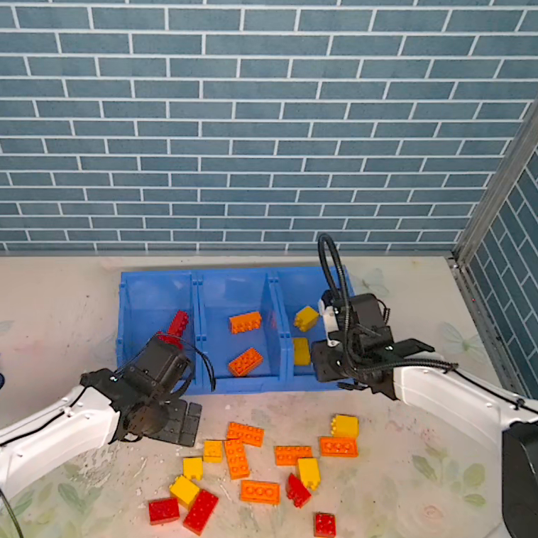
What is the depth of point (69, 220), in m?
1.216
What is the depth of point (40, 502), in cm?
87.5
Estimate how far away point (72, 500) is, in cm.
87.9
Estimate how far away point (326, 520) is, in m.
0.849
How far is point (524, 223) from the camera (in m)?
1.072
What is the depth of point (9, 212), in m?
1.193
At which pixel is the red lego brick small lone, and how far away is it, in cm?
(324, 525), 83.6 cm
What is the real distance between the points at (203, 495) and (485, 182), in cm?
89.0
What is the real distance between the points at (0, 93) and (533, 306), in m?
1.108
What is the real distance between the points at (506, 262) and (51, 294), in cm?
99.9
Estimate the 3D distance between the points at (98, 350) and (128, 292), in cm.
13.6
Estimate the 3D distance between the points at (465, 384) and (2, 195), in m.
0.979
